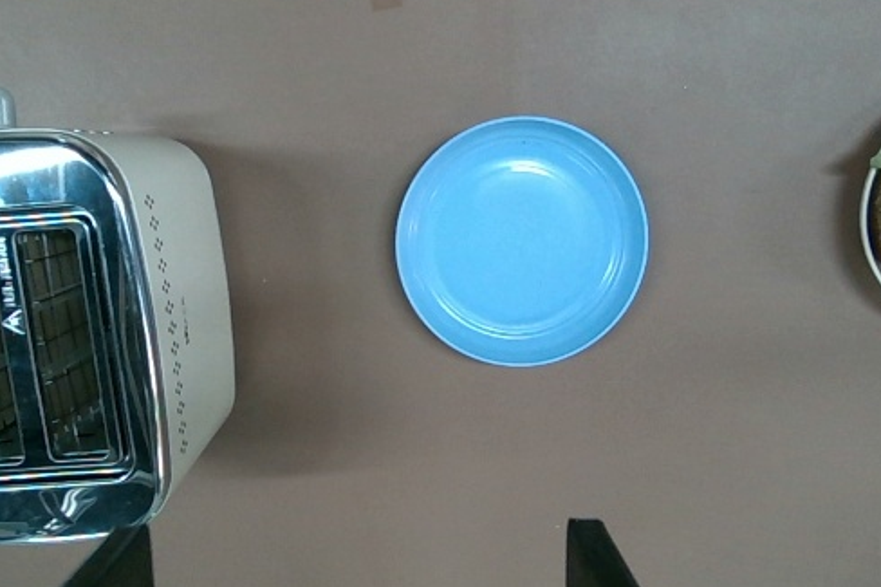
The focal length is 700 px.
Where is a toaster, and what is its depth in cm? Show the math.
Pixel: (51, 270)
Opposite edges: (30, 128), (91, 538)
Span in pixels = √((91 − 30)² + (538 − 128)²) = 415 px
Physical span ≈ 24.5 cm
Distance from the camera = focal length × physical span ÷ span in pixels = 700 × 24.5 ÷ 415 = 41.3 cm
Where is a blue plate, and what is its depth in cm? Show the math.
Pixel: (520, 239)
Opposite edges: (396, 241), (647, 241)
Span in pixels = 647 − 396 = 251 px
Physical span ≈ 19.9 cm
Distance from the camera = focal length × physical span ÷ span in pixels = 700 × 19.9 ÷ 251 = 55.5 cm
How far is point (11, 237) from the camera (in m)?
0.391
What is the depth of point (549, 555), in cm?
62.1
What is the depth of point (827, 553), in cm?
61.9
